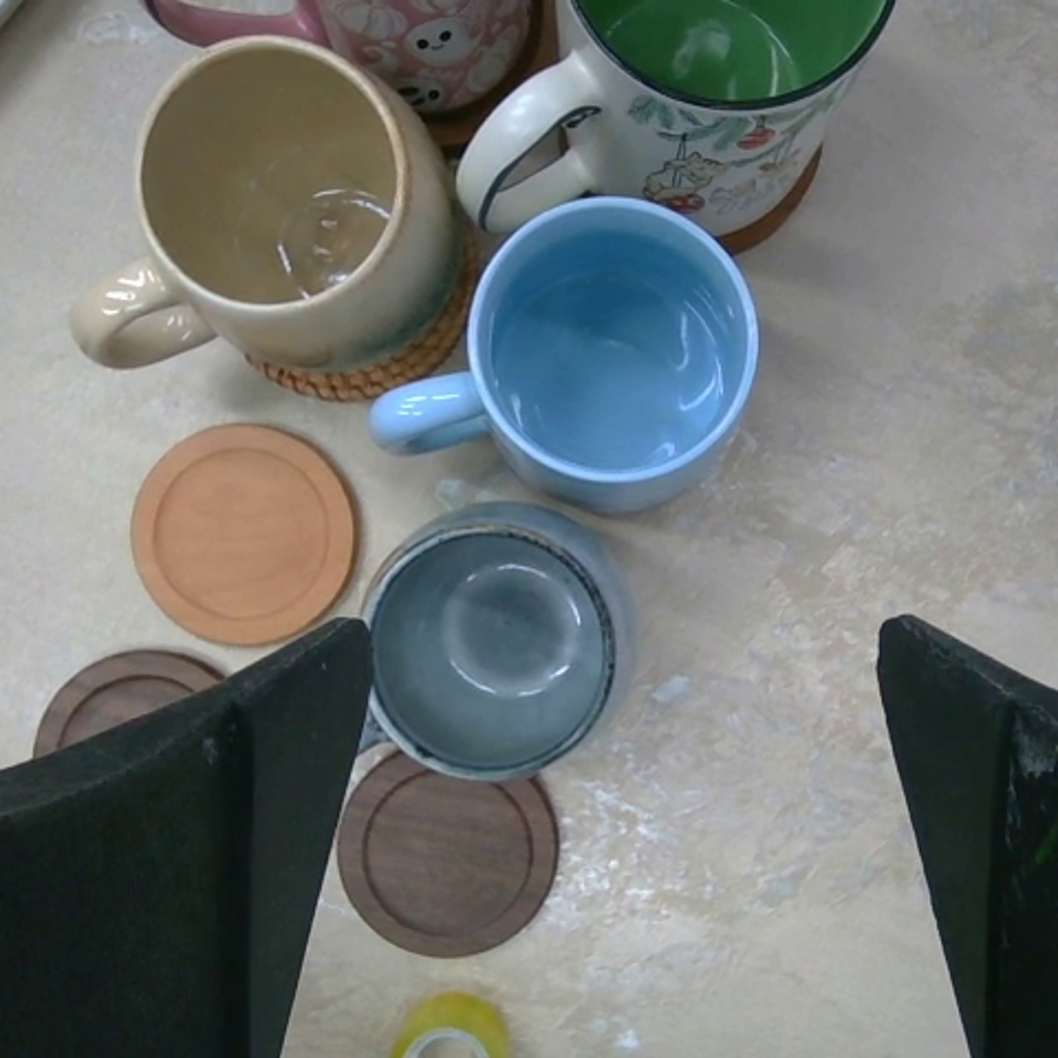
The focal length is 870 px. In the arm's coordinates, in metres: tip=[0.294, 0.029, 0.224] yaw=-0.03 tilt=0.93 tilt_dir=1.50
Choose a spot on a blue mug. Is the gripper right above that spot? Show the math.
Blue mug: pixel (611, 325)
Where the gripper would land: (608, 604)
Offset right in the picture: about 0.003 m
Offset up in the picture: about 0.110 m
Picture right, in the arm's axes = (cos(yaw), sin(yaw)) = (cos(-0.03), sin(-0.03)) = (1.000, -0.030)
Picture up, in the arm's axes = (-sin(yaw), cos(yaw)) = (0.030, 1.000)
Move = offset right * picture right + offset up * picture up = 0.003 * (1.000, -0.030) + 0.110 * (0.030, 1.000) = (0.006, 0.110) m
Target = tip + move = (0.294, 0.029) + (0.006, 0.110) = (0.300, 0.139) m
Length of the move = sqrt(0.006^2 + 0.110^2) = 0.110 m
Lined up (within 0.02 m)? 0.110 >= 0.02, so no
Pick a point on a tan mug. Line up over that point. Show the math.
Tan mug: pixel (294, 188)
Where the gripper would land: (608, 604)
Offset right in the picture: about -0.117 m
Offset up in the picture: about 0.154 m
Picture right, in the arm's axes = (cos(yaw), sin(yaw)) = (cos(-0.03), sin(-0.03)) = (1.000, -0.030)
Picture up, in the arm's axes = (-sin(yaw), cos(yaw)) = (0.030, 1.000)
Move = offset right * picture right + offset up * picture up = -0.117 * (1.000, -0.030) + 0.154 * (0.030, 1.000) = (-0.112, 0.158) m
Target = tip + move = (0.294, 0.029) + (-0.112, 0.158) = (0.182, 0.187) m
Length of the move = sqrt((-0.112)^2 + 0.158^2) = 0.194 m
Lined up before the move (within 0.02 m)? 0.194 >= 0.02, so no
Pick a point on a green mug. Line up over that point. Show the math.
Green mug: pixel (691, 104)
Where the gripper would land: (608, 604)
Offset right in the picture: about 0.023 m
Offset up in the picture: about 0.142 m
Picture right, in the arm's axes = (cos(yaw), sin(yaw)) = (cos(-0.03), sin(-0.03)) = (1.000, -0.030)
Picture up, in the arm's axes = (-sin(yaw), cos(yaw)) = (0.030, 1.000)
Move = offset right * picture right + offset up * picture up = 0.023 * (1.000, -0.030) + 0.142 * (0.030, 1.000) = (0.027, 0.141) m
Target = tip + move = (0.294, 0.029) + (0.027, 0.141) = (0.321, 0.170) m
Length of the move = sqrt(0.027^2 + 0.141^2) = 0.144 m
Lined up before the move (within 0.02 m)? 0.144 >= 0.02, so no
